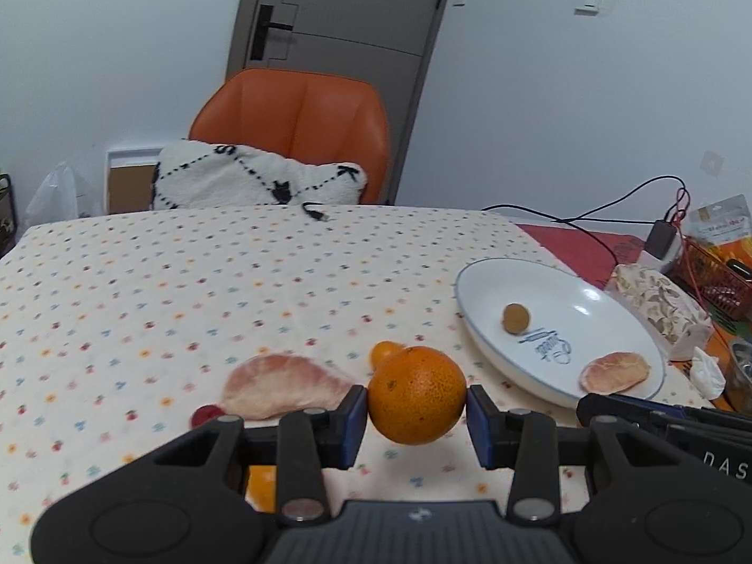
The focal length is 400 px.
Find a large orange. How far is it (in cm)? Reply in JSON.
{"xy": [418, 390], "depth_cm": 14.0}
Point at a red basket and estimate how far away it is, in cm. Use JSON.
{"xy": [721, 287], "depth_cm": 61.5}
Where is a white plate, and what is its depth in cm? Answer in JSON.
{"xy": [577, 325], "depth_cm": 38.7}
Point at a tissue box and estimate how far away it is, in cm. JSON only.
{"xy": [680, 327], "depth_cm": 37.4}
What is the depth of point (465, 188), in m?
1.504
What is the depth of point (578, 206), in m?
1.070
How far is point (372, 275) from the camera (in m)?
0.393
